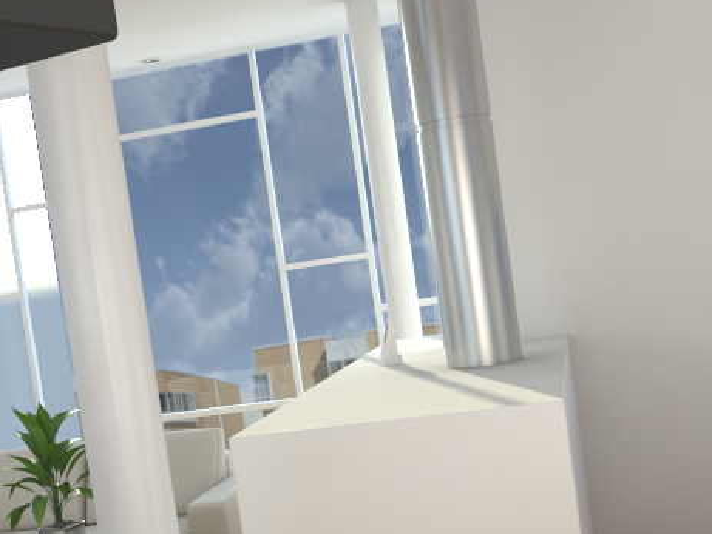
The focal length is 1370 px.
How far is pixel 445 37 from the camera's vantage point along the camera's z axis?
4030 mm

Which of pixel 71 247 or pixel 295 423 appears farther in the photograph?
pixel 295 423

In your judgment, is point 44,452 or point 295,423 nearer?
point 295,423

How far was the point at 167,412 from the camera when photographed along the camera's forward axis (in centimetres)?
775

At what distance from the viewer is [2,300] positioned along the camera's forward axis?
309 inches

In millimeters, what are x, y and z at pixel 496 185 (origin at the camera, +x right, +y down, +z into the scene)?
(403, -232, 4087)

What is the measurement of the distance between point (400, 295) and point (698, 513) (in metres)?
2.13

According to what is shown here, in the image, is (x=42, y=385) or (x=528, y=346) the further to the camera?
(x=42, y=385)

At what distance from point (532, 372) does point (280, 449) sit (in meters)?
0.87

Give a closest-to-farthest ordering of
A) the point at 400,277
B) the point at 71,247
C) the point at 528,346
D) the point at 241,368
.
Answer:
the point at 71,247 → the point at 528,346 → the point at 400,277 → the point at 241,368

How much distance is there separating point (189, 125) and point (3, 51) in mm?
6190

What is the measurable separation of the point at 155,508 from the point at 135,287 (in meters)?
0.40

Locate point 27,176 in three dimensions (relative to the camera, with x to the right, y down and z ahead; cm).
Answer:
(-190, -53, 783)

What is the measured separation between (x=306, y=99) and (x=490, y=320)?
12.3ft

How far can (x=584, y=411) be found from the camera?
4.81 m

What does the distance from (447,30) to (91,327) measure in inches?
76.4

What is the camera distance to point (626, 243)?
15.5 ft

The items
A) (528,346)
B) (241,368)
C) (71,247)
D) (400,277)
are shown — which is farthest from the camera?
(241,368)

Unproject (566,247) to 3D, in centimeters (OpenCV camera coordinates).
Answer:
(71, -6, 480)

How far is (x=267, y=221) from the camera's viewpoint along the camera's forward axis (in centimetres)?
763

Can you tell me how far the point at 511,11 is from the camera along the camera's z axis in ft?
15.9

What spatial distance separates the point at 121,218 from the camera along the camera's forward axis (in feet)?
8.00

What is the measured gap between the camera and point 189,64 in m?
7.67
